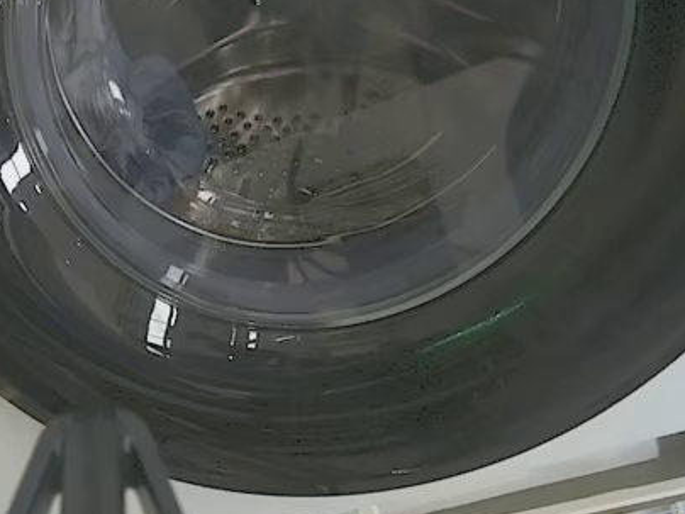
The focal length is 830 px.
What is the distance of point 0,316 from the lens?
41.1 cm

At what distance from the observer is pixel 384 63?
0.44 metres

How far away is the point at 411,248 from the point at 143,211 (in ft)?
0.48

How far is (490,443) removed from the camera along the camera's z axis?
0.46m

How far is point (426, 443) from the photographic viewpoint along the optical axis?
1.505ft

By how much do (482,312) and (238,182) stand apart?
14.5 cm

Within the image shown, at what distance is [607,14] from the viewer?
0.42 meters

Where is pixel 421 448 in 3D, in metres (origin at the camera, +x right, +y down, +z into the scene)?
(0.039, 0.102, 0.459)

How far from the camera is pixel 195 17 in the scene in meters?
0.43

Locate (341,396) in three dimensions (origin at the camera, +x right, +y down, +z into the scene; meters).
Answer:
(-0.002, 0.076, 0.457)

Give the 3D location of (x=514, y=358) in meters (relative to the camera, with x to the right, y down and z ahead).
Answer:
(0.082, 0.053, 0.451)

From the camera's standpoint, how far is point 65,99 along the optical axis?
42.6 cm

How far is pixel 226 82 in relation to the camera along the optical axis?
44.3 cm

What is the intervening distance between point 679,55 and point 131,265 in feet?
0.92

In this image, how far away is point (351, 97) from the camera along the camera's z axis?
0.45 metres

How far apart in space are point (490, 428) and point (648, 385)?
0.10 m
